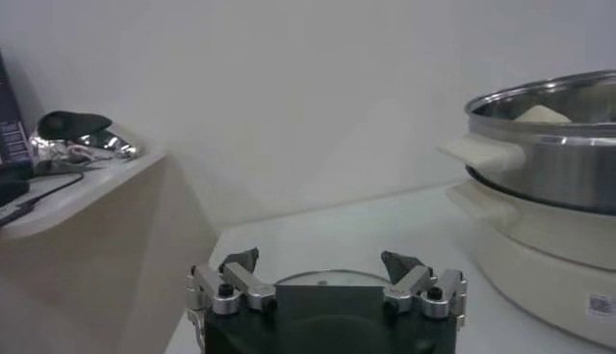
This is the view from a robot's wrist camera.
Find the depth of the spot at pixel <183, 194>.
69.0 cm or so.

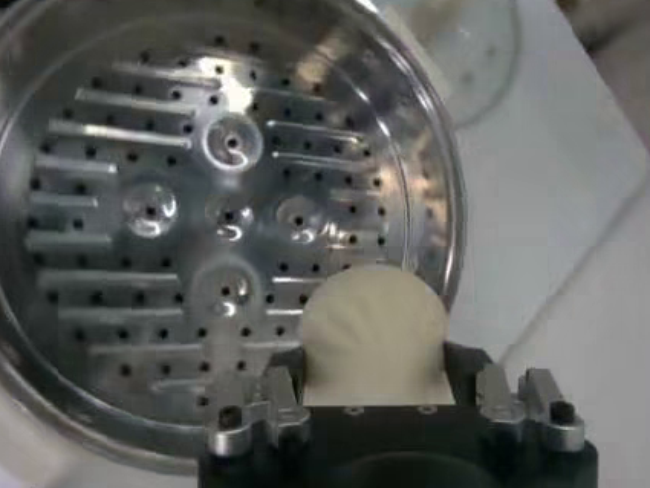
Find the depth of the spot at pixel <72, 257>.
32.3 cm or so.

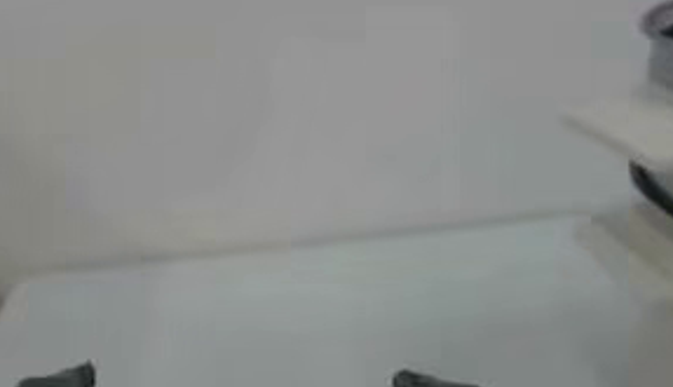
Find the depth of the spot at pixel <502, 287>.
60.3 cm or so.

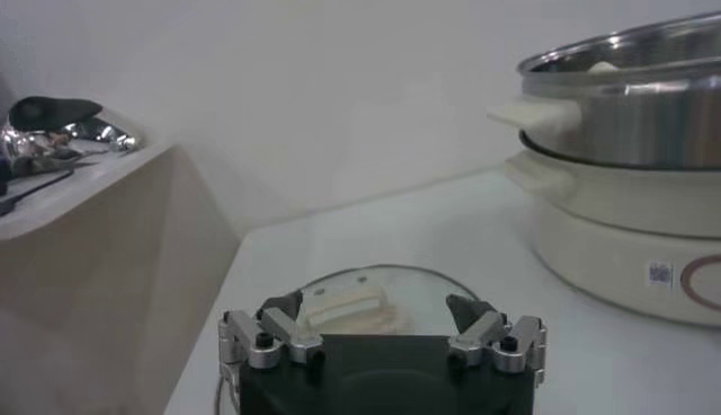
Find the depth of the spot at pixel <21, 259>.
70.7 cm or so.

